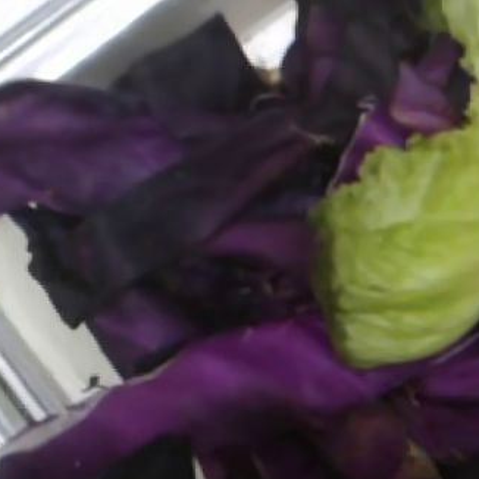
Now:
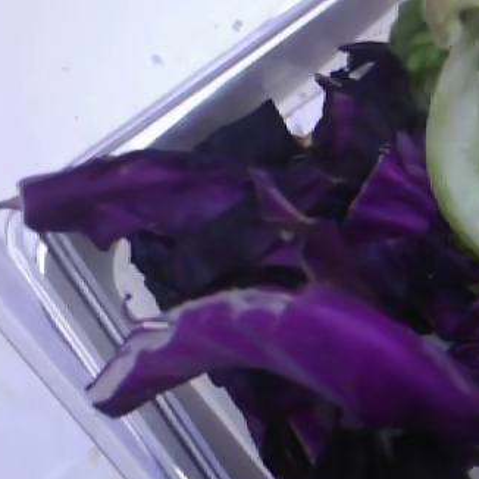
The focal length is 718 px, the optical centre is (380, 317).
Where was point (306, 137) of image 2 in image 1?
[272, 70]
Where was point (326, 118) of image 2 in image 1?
[300, 41]
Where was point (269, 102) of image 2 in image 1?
[218, 18]
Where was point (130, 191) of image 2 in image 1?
[8, 147]
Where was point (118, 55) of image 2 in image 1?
out of view
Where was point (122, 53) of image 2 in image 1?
out of view
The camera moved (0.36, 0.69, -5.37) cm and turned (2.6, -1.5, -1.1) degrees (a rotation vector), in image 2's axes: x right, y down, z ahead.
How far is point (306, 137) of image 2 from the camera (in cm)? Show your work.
Match in image 1: (272, 70)
Lens distortion: small
Without the rotation = (272, 70) rotated by (-2.6, 1.5, 1.1) degrees = (297, 105)
Shift in y = 105 - 137 = -32 px
Pixels from centre = 105 - 317 = -212 px
Depth = (focal length × move down - pixels from centre × move ahead) / shift = (718 × 0.69 - (-212) × (-5.37)) / (-32) = (495.42 - 1138.44) / (-32) = -643.02 / (-32) = 20.1 cm
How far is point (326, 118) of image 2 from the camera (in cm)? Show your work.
Match in image 1: (300, 41)
Lens distortion: small
Without the rotation = (300, 41) rotated by (-2.6, 1.5, 1.1) degrees = (325, 77)
Shift in y = 77 - 118 = -41 px
Pixels from centre = 77 - 317 = -240 px
Depth = (focal length × move down - pixels from centre × move ahead) / shift = (718 × 0.69 - (-240) × (-5.37)) / (-41) = (495.42 - 1288.8) / (-41) = -793.38 / (-41) = 19.4 cm
